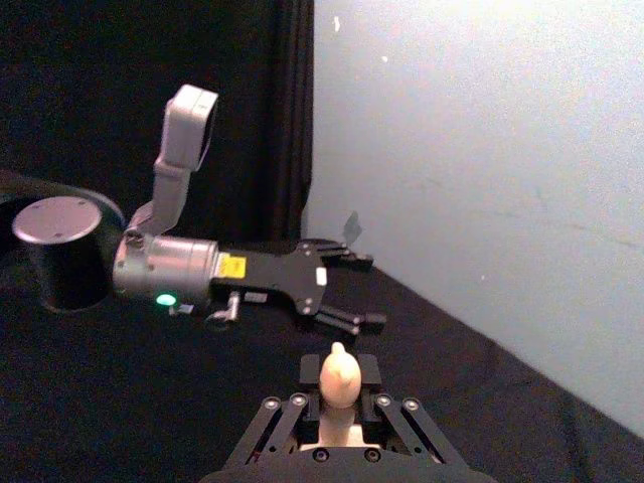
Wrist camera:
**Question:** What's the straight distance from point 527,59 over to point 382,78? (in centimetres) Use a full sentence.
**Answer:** Point 527,59 and point 382,78 are 28.1 centimetres apart.

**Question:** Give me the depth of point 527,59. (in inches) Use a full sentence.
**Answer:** The camera is separated from point 527,59 by 17.9 inches.

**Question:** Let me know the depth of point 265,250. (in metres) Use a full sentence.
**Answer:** Seen from the camera, point 265,250 lies at a depth of 0.802 metres.

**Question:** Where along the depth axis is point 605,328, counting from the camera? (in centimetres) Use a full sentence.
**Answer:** In this image, the depth of point 605,328 is roughly 40.6 centimetres.

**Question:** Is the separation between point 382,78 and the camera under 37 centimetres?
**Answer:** No.

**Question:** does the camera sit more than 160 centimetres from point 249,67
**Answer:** No.

